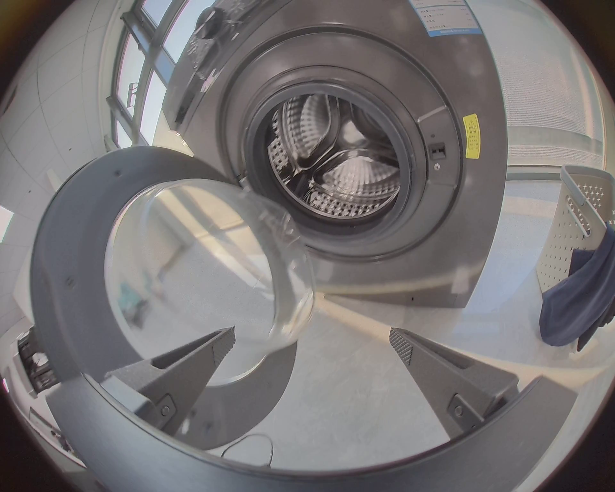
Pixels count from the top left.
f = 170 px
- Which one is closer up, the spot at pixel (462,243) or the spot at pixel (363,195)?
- the spot at pixel (462,243)
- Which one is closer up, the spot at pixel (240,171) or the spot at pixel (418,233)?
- the spot at pixel (418,233)
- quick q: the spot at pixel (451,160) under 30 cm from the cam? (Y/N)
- Y
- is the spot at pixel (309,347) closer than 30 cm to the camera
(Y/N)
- N
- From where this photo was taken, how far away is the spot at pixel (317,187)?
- 61.8 cm
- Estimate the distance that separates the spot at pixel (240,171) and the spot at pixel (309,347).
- 58.9 cm
